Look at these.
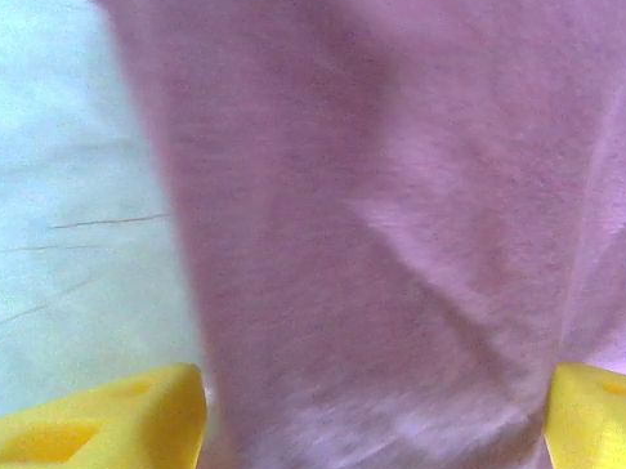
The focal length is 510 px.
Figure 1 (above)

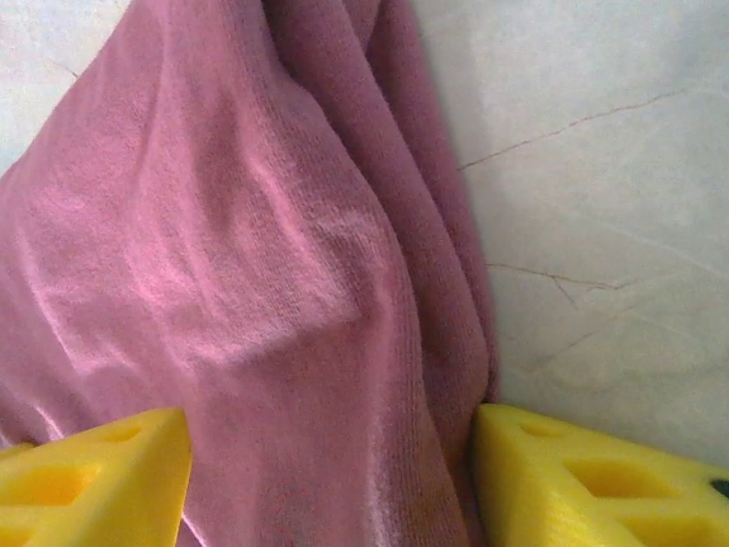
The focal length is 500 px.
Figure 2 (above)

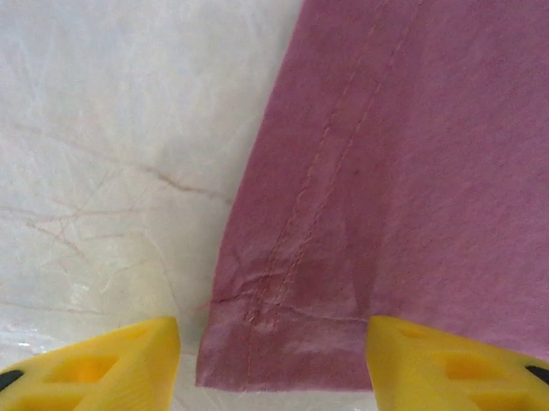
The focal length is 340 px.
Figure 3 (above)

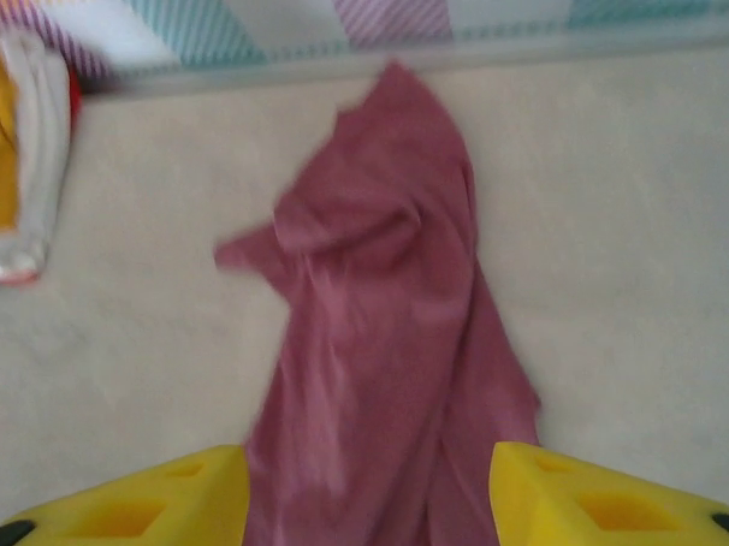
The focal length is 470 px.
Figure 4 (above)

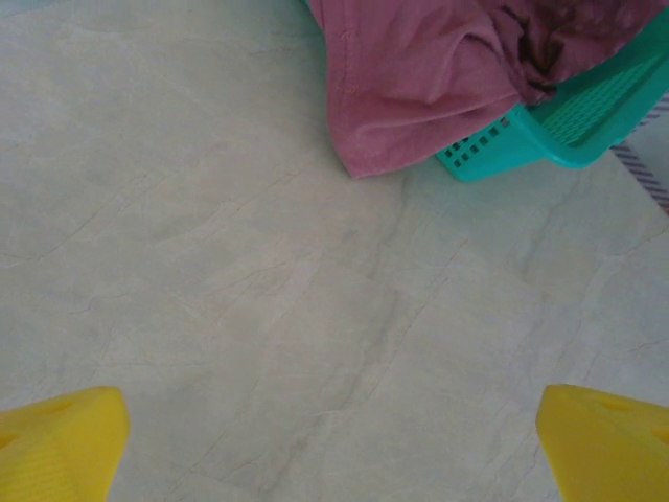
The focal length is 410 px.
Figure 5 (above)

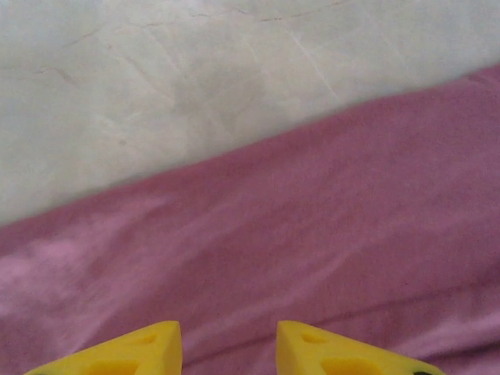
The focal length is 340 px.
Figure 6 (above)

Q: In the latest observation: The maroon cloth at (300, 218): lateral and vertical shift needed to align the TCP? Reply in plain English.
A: To center the maroon cloth at (300, 218) on the tool axis, the gripper moves 2.7 centimeters to the right and 1.5 centimeters up.
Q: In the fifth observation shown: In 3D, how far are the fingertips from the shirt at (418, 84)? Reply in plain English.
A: The shirt at (418, 84) is located 20.9 centimeters from the end effector's fingertips.
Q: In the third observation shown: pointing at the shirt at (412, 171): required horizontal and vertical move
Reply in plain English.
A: For a straight-on approach to the shirt at (412, 171), shift the end effector 3.3 centimeters to the right and 4.5 centimeters up.
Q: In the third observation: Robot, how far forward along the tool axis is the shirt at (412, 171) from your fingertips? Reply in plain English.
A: The along-axis distance from the fingertips to the shirt at (412, 171) works out to 0.6 centimeters.
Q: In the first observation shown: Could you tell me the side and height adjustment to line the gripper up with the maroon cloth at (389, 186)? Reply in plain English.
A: Aiming the tool tip at the maroon cloth at (389, 186) without moving forward requires 0.3 centimeters to the right and 3.0 centimeters up.
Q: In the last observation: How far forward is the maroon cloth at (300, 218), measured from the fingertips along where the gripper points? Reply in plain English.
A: The along-axis distance from the fingertips to the maroon cloth at (300, 218) works out to 4.3 centimeters.
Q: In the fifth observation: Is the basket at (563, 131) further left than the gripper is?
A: No.
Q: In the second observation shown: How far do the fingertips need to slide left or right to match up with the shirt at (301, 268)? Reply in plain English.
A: The side offset from the fingertips to the shirt at (301, 268) works out to 0.5 centimeters to the left.
